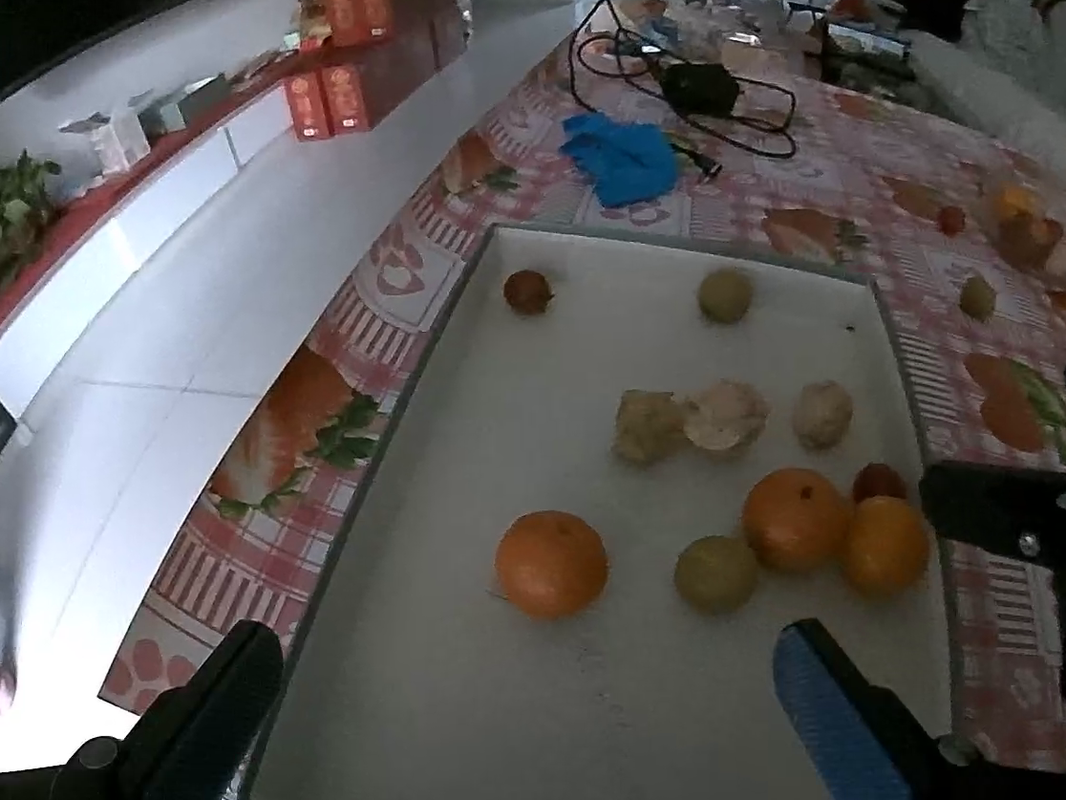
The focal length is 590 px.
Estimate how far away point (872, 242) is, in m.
0.340
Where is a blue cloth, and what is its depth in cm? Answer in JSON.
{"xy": [633, 165], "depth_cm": 38.2}
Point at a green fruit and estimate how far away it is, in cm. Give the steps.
Pixel: (718, 567)
Opposite edges: (716, 536), (716, 614)
Size in pixels = 614 - 536 = 78 px
True size ~ 2.6 cm
Distance = focal length * true size / size in pixels = 590 * 2.6 / 78 = 19.7 cm
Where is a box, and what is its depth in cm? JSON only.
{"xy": [373, 79], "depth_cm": 181.0}
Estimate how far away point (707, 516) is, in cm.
21.8
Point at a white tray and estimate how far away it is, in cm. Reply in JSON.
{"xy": [612, 761], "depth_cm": 16.5}
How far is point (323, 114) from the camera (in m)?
1.797
